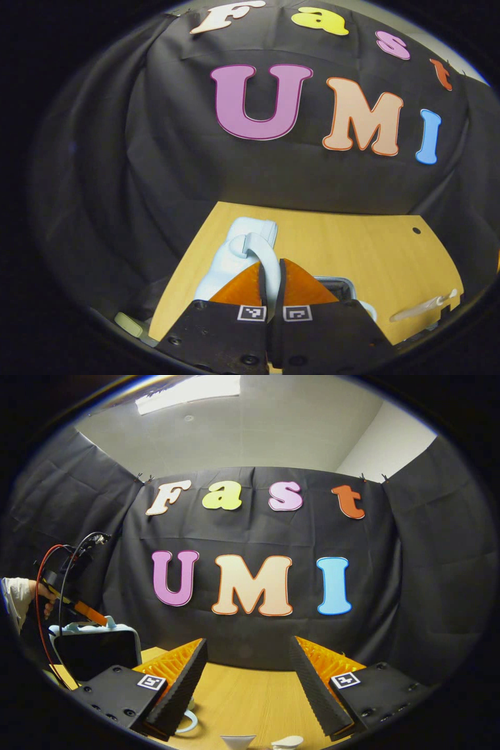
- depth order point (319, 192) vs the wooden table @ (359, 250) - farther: point (319, 192)
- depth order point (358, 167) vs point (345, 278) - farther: point (358, 167)
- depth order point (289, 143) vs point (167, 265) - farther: point (167, 265)
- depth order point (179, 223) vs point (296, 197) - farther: point (179, 223)
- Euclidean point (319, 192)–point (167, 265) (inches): 37
